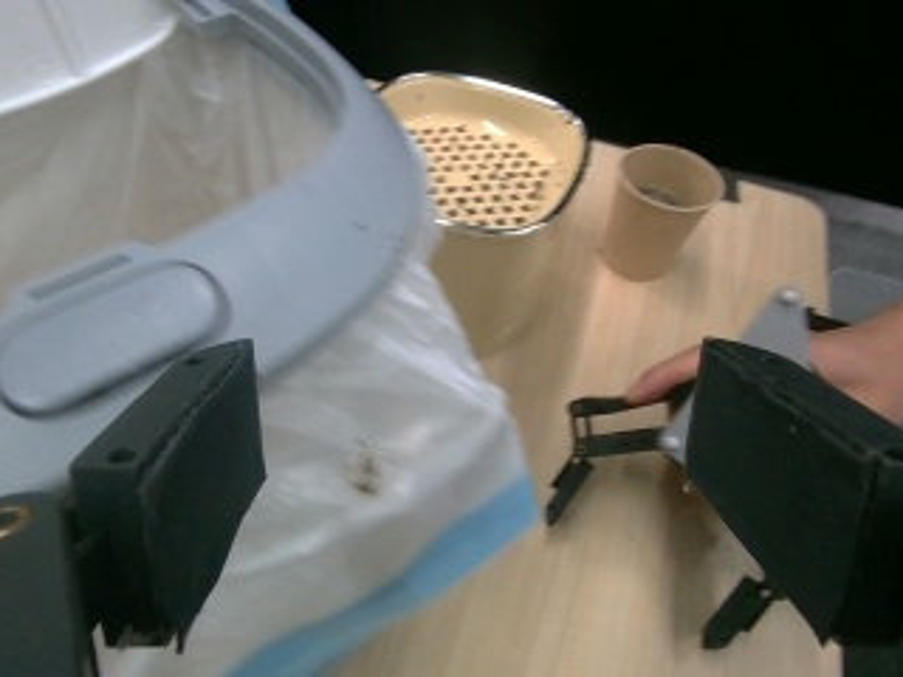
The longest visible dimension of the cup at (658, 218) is 10 cm.
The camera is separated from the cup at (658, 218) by 42 cm.
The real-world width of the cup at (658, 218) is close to 6 cm.
